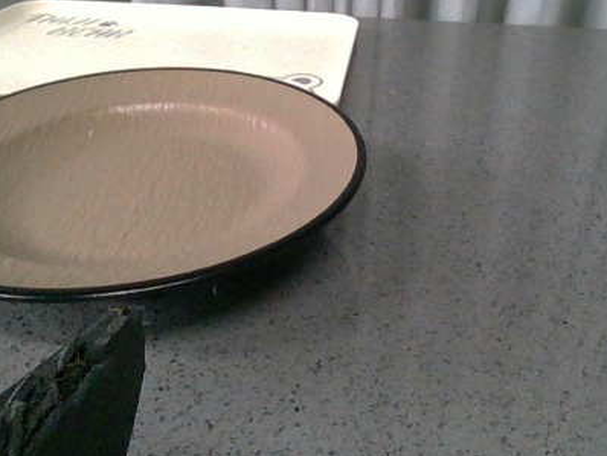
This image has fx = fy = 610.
- Would the hand remain short of the tan plate at (92, 174) following a 91 millimetres forward move along its axis?
= Yes.
- Right or left: which way to slide the gripper toward the tan plate at (92, 174)?
= left
